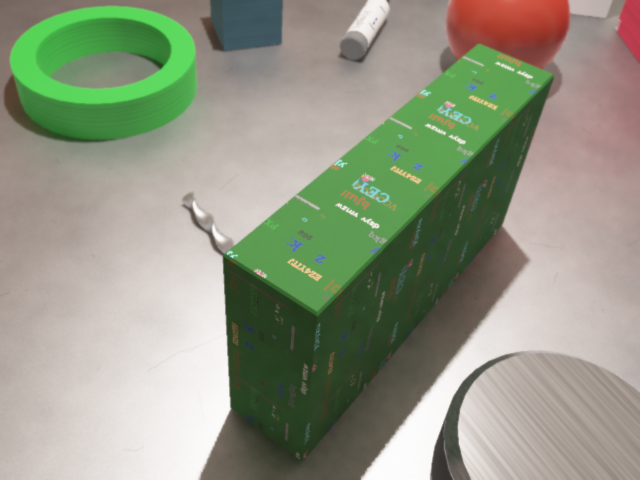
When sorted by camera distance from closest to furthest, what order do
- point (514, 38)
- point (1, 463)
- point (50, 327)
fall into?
point (1, 463) < point (50, 327) < point (514, 38)

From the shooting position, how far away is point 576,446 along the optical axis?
0.246 metres

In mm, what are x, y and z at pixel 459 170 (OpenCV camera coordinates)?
(50, -25, 257)

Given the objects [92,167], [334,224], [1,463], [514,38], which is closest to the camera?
[334,224]

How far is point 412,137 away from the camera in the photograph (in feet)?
0.879

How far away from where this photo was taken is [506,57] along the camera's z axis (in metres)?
0.311

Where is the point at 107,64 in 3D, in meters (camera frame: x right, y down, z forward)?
(-0.132, -0.109, 0.448)

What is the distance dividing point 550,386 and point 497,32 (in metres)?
0.233

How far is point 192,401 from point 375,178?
0.117 meters

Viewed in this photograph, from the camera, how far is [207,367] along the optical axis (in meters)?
0.299

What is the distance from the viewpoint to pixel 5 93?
0.420 metres

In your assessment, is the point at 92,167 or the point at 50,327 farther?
the point at 92,167

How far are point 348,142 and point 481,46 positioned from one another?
0.112 metres

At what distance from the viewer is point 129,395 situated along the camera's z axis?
288mm

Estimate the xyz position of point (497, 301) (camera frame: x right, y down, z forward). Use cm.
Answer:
(8.2, 2.9, 33.4)

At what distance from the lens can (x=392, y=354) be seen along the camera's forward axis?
0.307 m

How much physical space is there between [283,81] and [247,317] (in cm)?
24.6

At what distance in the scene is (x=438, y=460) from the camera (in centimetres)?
25.6

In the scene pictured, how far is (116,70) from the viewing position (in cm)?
44.4

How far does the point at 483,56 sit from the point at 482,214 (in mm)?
68

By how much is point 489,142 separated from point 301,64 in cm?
21.9

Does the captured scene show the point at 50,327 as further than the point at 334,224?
Yes

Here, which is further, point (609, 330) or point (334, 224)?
point (609, 330)
